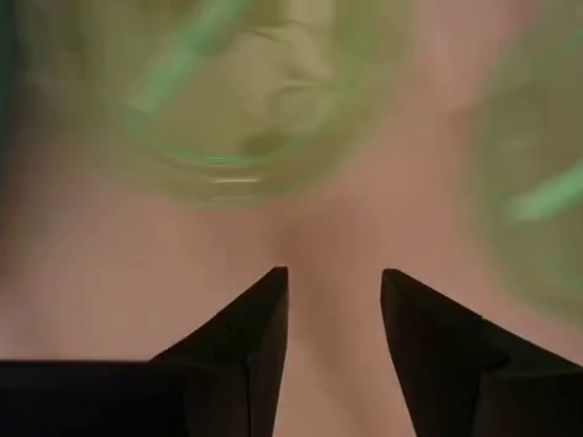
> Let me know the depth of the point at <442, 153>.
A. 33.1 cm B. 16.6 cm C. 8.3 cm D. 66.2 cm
B
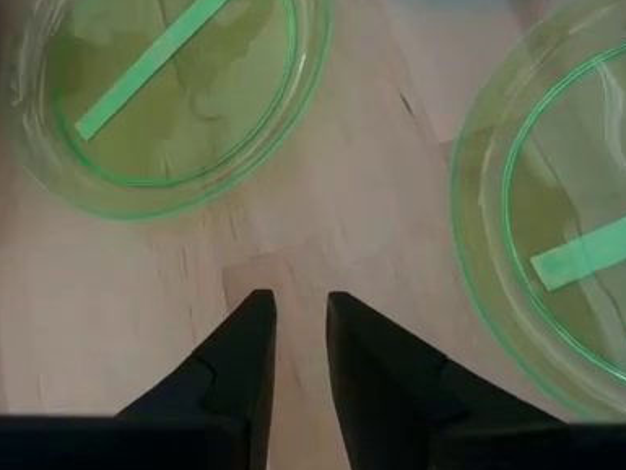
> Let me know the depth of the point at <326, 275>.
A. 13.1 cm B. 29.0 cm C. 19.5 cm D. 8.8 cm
C
